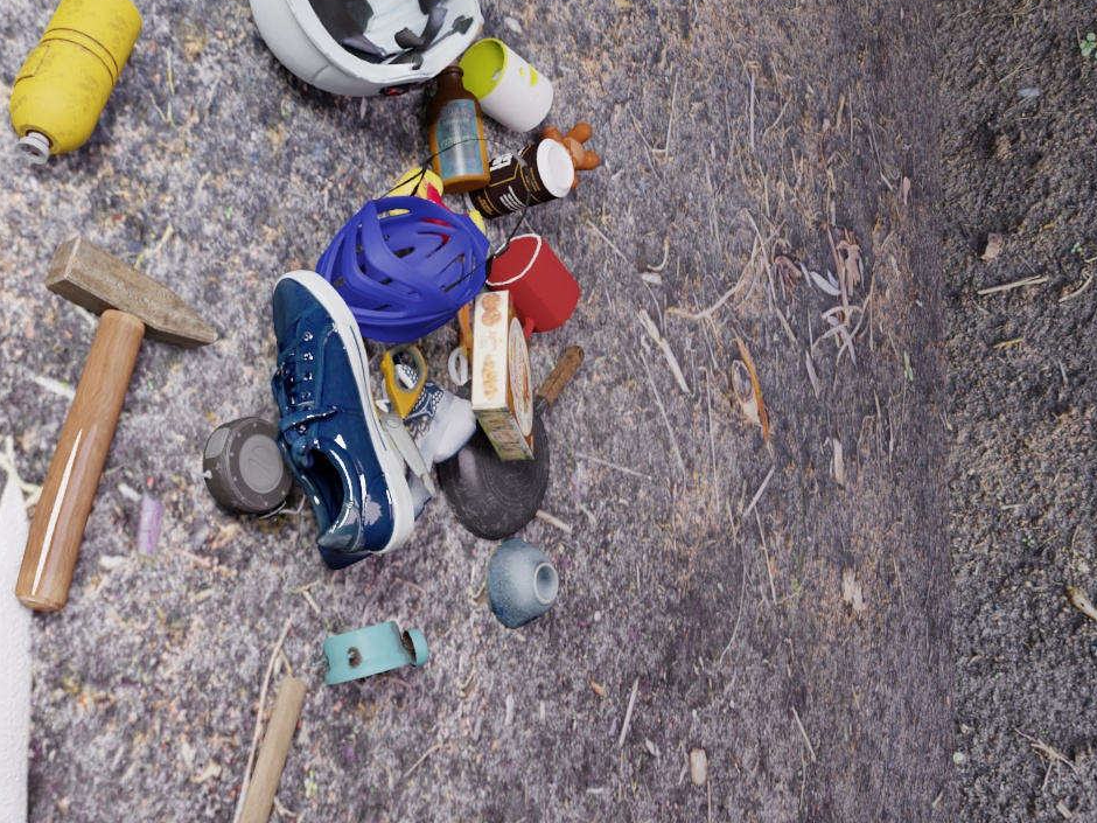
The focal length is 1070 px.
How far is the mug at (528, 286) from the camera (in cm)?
135.8
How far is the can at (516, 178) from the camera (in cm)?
132.7
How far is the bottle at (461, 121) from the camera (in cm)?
129.8
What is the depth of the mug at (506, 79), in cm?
137.6
